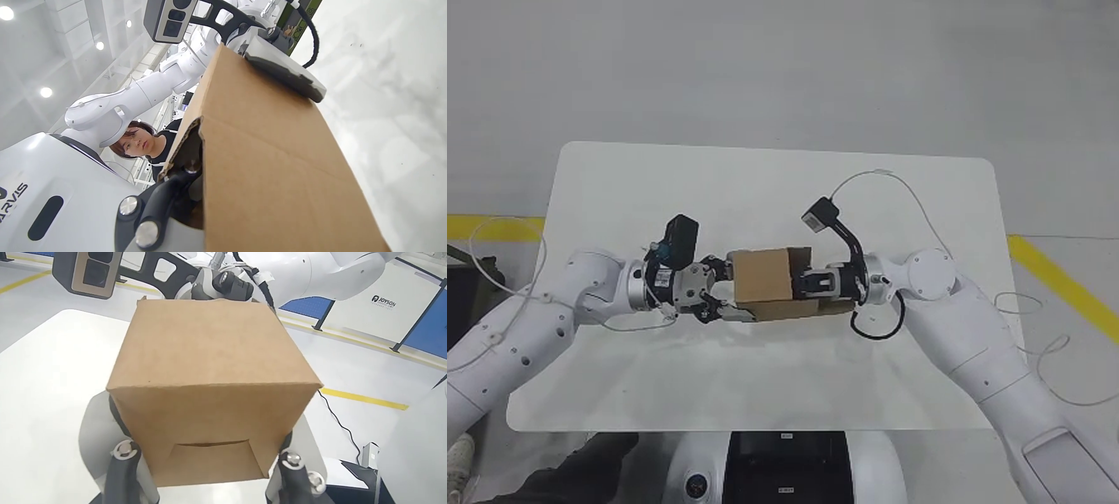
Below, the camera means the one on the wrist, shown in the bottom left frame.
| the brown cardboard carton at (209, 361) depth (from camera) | 8.6 centimetres |
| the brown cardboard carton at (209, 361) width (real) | 7.9 centimetres |
